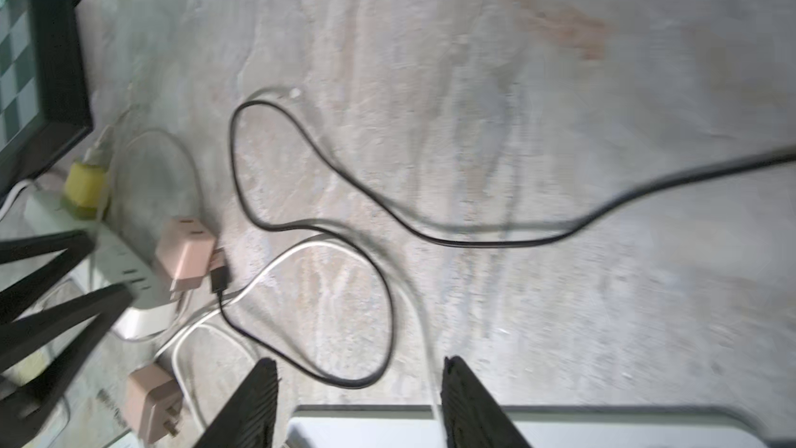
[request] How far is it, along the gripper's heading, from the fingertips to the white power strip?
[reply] 16.5 centimetres
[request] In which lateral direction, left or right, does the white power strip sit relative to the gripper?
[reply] left
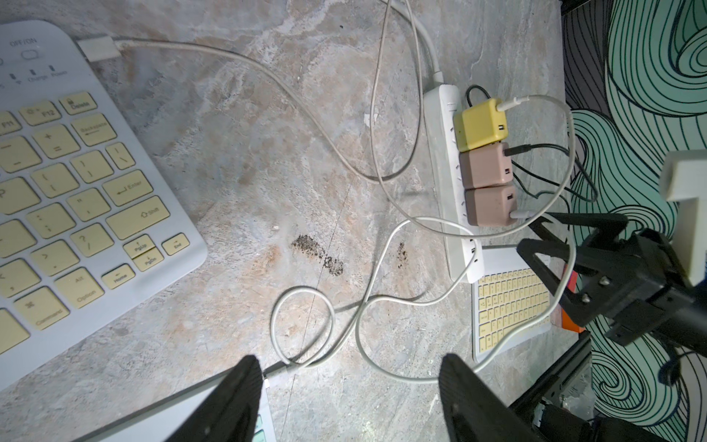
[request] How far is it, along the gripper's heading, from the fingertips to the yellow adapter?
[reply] 23.0 centimetres
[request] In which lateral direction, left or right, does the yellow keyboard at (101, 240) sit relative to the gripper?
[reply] left
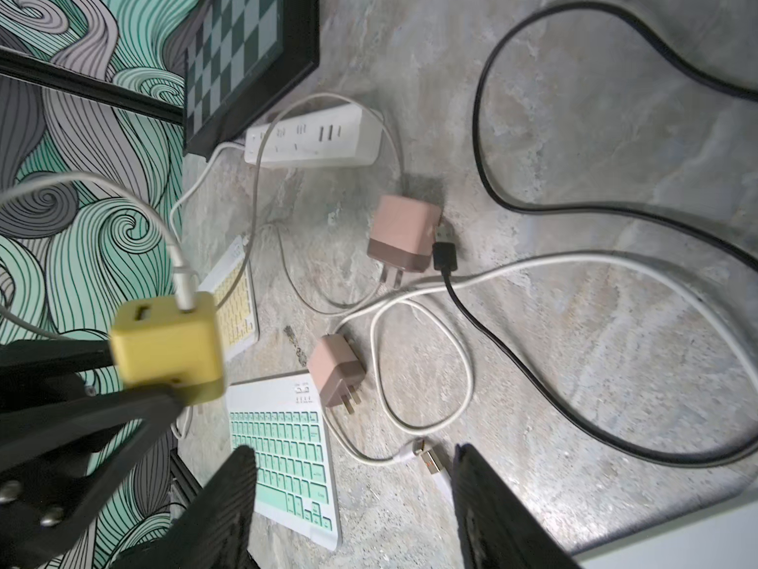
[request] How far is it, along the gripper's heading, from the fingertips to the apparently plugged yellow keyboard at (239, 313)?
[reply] 33.5 centimetres
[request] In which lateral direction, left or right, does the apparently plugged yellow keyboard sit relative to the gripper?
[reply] left
